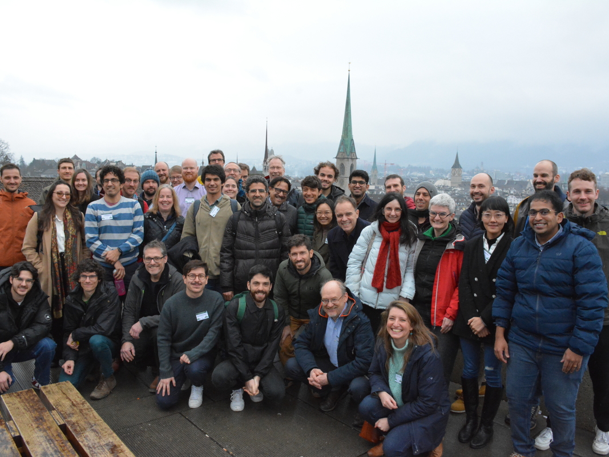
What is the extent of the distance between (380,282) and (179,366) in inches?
85.6

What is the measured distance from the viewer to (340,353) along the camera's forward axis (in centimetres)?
413

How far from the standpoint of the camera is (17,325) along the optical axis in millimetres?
4374

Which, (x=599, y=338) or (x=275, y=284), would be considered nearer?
(x=599, y=338)

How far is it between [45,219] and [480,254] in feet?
15.6

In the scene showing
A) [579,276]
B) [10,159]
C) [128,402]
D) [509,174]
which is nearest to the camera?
[579,276]

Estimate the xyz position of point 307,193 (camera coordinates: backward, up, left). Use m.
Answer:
(-5.29, 0.43, -0.04)

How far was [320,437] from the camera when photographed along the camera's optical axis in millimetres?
3763

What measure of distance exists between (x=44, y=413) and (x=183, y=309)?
4.81 feet

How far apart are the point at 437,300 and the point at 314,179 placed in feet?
7.12

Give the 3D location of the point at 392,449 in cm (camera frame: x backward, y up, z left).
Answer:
(-326, -170, -68)

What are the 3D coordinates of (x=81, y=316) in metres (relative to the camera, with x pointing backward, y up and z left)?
(-4.56, -0.92, 2.34)

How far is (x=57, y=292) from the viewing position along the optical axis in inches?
199

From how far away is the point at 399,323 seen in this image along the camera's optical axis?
3.40 meters

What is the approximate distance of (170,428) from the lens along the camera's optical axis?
3860mm

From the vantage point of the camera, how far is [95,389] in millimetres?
4532

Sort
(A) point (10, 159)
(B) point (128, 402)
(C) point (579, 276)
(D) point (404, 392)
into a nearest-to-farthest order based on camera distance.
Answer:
1. (C) point (579, 276)
2. (D) point (404, 392)
3. (B) point (128, 402)
4. (A) point (10, 159)

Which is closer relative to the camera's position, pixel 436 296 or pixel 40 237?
pixel 436 296

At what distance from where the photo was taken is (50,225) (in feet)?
16.7

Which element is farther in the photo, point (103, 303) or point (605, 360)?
point (103, 303)

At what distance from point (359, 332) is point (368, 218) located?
2.00 m

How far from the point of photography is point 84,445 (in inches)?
112

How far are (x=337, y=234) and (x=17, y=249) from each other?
394 cm
